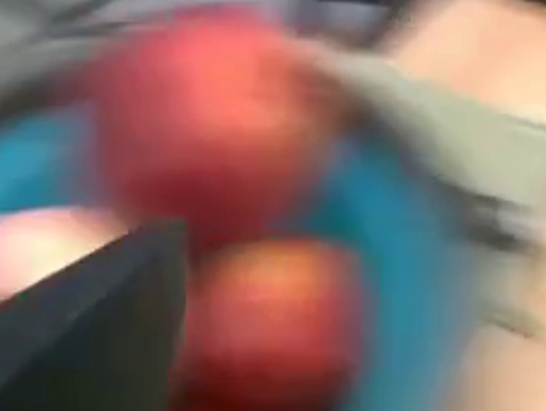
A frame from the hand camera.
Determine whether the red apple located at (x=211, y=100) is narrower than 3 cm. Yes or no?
No

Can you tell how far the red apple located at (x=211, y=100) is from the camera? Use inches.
8.7

